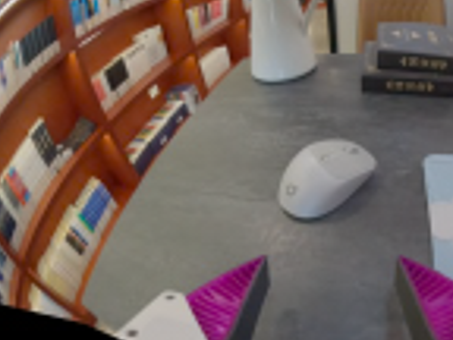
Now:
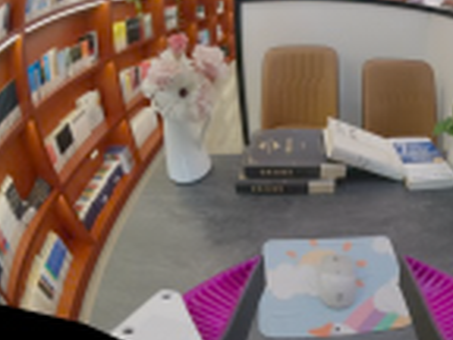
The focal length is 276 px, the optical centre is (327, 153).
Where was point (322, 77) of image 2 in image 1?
[427, 4]
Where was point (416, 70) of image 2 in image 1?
out of view
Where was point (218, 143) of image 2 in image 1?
hidden
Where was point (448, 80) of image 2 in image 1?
out of view
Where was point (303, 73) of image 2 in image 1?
out of view
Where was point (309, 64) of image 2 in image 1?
out of view
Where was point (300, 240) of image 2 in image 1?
out of view
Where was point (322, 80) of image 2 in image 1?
[427, 7]
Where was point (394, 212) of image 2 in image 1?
out of view
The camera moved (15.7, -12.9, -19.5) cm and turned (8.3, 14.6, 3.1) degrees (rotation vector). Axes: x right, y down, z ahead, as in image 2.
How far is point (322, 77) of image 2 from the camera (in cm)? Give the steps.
Same point in image 1: (427, 4)
Lens distortion: too large to triangulate
Estimated depth: about 144.5 cm
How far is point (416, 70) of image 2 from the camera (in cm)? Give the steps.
Same point in image 1: out of view, so can't triangulate
Estimated depth: about 126.2 cm
